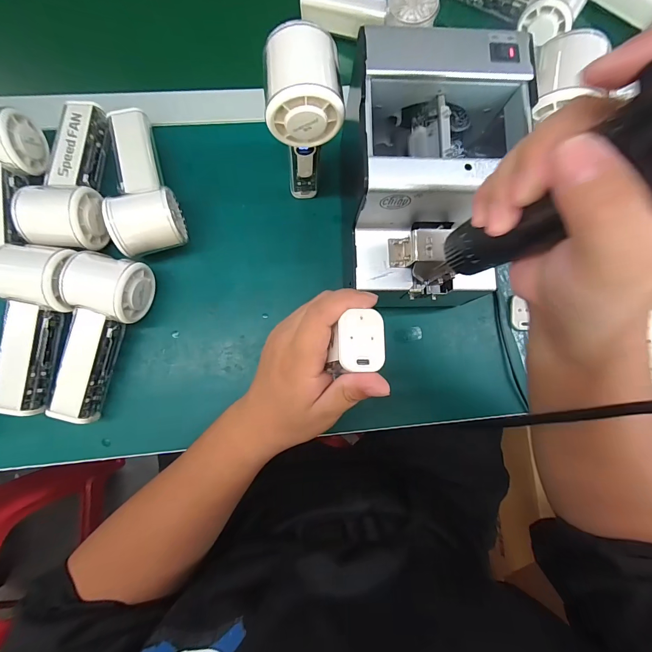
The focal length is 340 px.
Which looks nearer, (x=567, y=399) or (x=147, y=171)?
(x=567, y=399)

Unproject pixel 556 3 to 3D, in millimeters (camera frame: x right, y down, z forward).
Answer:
(251, -351, 372)

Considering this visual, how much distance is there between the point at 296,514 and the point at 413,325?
0.226 metres

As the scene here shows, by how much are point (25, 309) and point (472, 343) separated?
0.423 metres

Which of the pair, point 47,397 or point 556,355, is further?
point 47,397

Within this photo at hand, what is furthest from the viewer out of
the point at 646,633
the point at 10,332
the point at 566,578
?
the point at 10,332

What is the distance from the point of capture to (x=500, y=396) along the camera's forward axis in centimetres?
34.4

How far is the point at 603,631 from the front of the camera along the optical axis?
19.4cm

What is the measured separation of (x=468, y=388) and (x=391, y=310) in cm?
11.5

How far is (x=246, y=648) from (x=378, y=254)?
10.81 inches

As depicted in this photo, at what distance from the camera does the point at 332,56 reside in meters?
0.249

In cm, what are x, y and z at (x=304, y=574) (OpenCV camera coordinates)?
(-1.5, 17.8, 24.4)

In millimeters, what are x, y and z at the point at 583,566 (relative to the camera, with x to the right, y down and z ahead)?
(171, 159, 226)

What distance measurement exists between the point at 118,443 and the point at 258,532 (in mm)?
167

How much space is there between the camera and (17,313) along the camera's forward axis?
0.973 ft

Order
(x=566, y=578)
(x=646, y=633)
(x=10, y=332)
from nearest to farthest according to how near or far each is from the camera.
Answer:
(x=646, y=633) < (x=566, y=578) < (x=10, y=332)

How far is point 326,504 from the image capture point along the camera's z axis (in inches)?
13.69

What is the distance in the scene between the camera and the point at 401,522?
1.017ft

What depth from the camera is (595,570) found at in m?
0.222

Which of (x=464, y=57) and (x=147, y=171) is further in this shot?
(x=147, y=171)

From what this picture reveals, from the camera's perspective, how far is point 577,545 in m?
0.235

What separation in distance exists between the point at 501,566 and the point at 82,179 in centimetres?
48.8

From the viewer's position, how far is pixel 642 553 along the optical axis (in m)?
0.220
